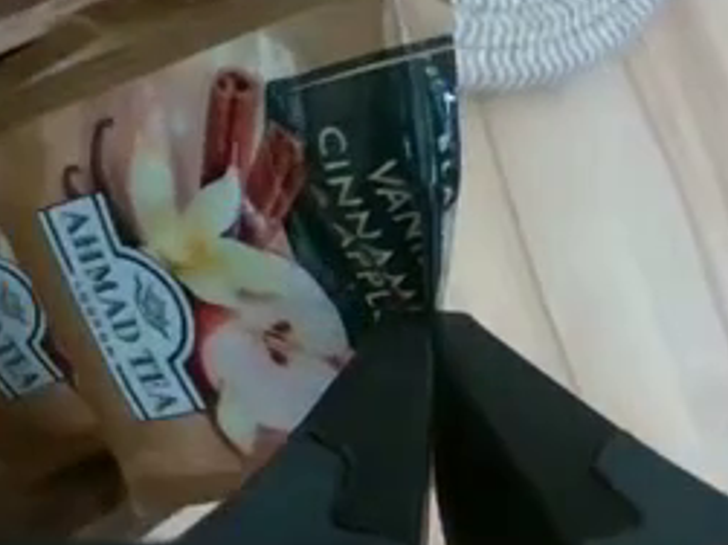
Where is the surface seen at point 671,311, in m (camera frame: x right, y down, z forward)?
(0.089, 0.011, 0.280)

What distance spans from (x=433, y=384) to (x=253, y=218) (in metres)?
0.035

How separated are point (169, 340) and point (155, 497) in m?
0.028

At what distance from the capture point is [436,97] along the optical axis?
0.104 meters

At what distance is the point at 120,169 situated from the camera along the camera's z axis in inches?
4.59

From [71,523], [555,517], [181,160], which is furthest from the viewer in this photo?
[71,523]

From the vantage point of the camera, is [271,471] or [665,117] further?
[665,117]

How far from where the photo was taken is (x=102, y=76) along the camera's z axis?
0.375ft

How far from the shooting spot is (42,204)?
0.402ft

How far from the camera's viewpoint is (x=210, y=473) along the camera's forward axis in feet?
0.437

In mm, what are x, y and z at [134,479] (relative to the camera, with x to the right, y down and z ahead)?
(-33, 30, 139)

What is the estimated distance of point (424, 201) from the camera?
0.350 feet

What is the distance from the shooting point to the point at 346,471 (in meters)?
0.070

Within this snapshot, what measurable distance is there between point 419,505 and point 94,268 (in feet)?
0.235

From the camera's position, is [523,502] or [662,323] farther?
[662,323]

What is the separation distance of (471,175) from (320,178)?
0.133 meters

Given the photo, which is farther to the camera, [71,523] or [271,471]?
[71,523]

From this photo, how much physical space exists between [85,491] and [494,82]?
0.427 feet

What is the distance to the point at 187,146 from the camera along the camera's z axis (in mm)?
112

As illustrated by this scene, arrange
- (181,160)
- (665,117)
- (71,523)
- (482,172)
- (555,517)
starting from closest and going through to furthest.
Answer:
(555,517)
(181,160)
(71,523)
(482,172)
(665,117)

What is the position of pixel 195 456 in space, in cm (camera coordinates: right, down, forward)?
(-2.3, 2.5, 13.3)

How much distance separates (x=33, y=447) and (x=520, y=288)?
0.436 feet

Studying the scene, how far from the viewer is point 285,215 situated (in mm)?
112
